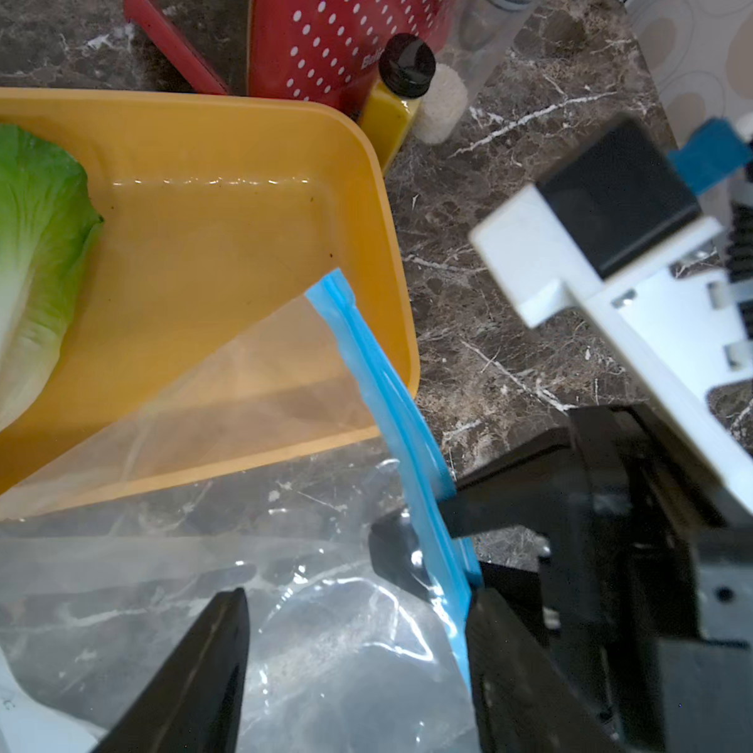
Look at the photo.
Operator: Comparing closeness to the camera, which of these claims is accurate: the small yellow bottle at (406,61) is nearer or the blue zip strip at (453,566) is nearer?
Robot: The blue zip strip is nearer.
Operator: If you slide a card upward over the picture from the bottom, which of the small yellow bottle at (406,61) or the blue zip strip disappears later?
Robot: The small yellow bottle.
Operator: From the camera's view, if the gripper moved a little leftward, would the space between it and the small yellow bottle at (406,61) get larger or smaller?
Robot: Larger.
